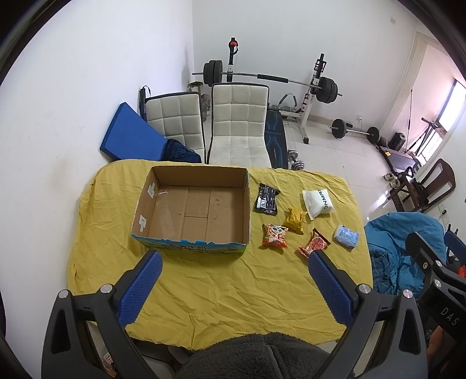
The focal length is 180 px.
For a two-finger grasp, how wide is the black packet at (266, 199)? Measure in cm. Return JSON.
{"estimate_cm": 6.9}
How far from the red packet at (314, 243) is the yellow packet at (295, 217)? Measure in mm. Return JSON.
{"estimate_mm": 106}
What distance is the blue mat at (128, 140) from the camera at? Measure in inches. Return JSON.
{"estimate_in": 30.0}
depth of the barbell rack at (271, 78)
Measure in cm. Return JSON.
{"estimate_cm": 152.1}
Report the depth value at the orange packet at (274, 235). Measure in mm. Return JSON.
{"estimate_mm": 534}
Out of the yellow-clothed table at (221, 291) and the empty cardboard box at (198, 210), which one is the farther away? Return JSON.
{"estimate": "empty cardboard box"}
